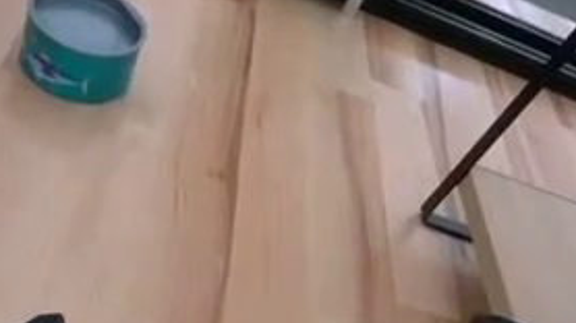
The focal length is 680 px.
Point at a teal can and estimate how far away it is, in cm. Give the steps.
Pixel: (83, 36)
Opposite edges: (26, 29), (137, 57)
Span in pixels = sqrt((137 - 26)**2 + (57 - 29)**2) = 114 px
Actual span ~ 5.7 cm
Depth = focal length * actual span / span in pixels = 680 * 5.7 / 114 = 34.0 cm
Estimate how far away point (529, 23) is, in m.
0.636
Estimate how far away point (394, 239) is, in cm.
38.0
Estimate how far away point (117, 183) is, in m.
0.332
